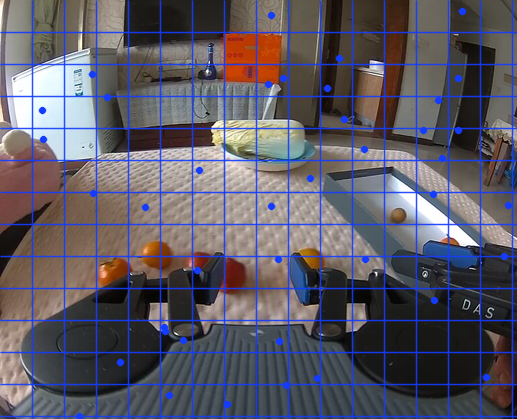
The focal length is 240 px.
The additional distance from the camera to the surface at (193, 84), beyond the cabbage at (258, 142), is 104.3 centimetres.
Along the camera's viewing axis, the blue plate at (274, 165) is 43.2 centimetres out.
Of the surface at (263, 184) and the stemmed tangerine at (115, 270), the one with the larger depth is the surface at (263, 184).
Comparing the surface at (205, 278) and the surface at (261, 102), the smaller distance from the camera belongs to the surface at (205, 278).
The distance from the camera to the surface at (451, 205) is 39.9 centimetres.
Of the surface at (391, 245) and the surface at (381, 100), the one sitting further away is the surface at (381, 100).
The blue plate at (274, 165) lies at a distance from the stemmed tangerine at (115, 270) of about 31.6 centimetres.
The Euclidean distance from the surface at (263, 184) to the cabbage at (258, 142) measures 10.1 centimetres.
